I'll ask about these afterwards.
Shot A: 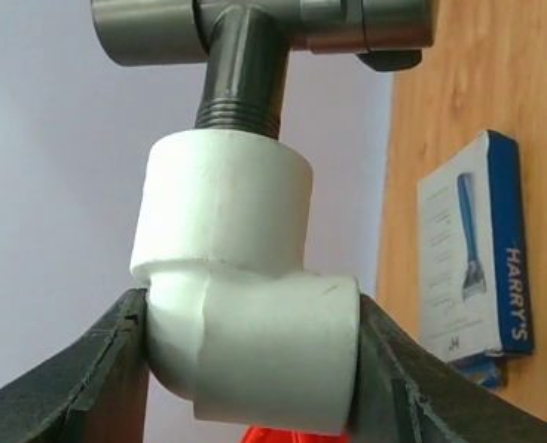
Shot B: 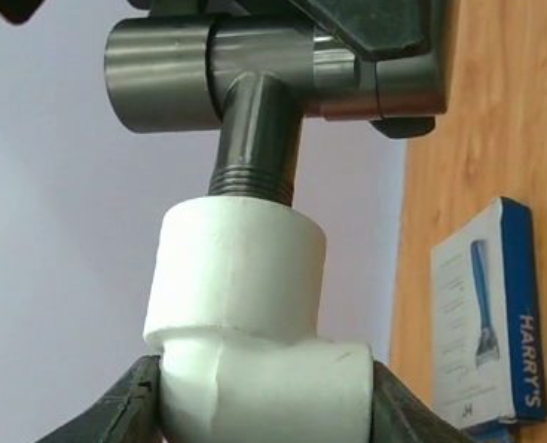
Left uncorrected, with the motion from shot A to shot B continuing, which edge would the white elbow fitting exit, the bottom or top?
bottom
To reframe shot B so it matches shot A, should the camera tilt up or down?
down
